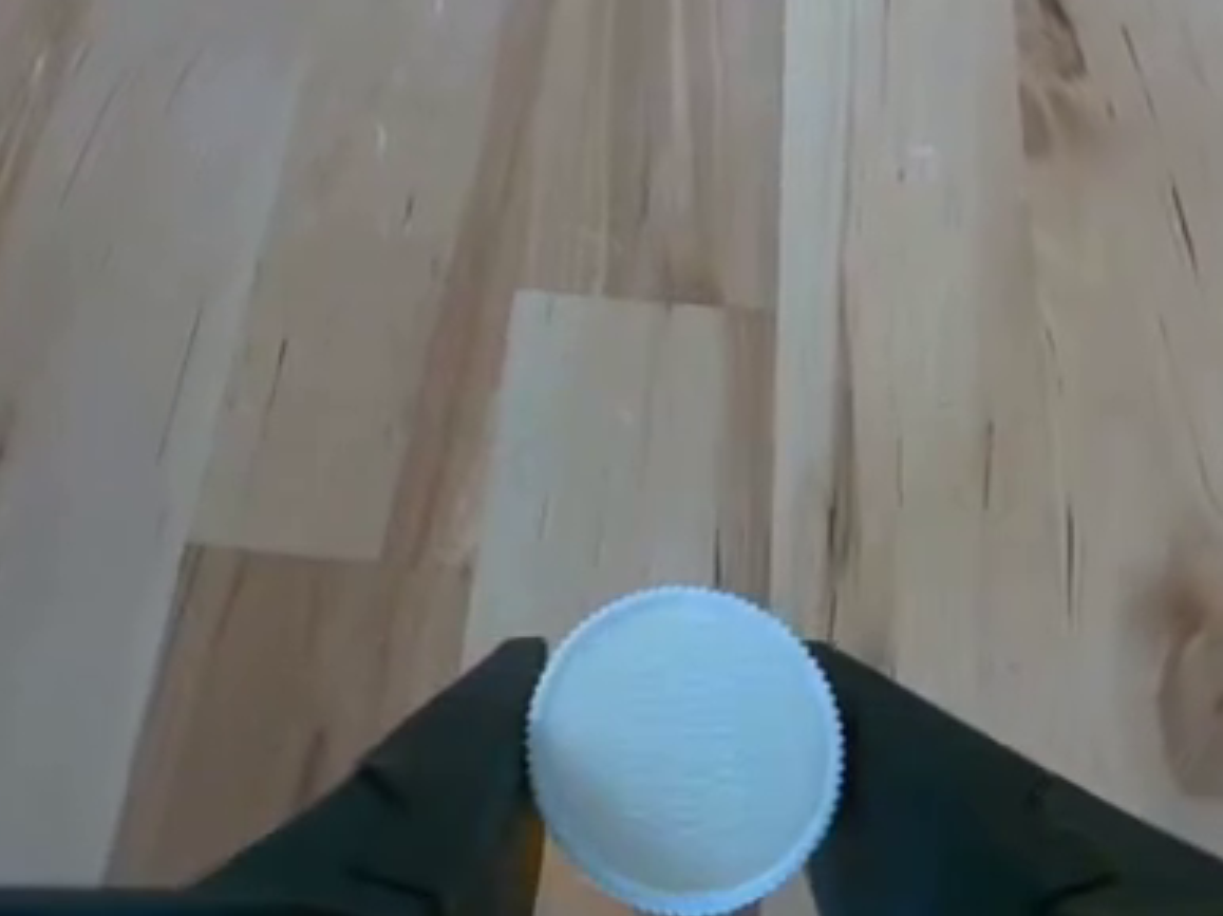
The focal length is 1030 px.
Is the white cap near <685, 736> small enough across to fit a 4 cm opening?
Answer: yes
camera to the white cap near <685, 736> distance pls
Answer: About 8.5 cm.
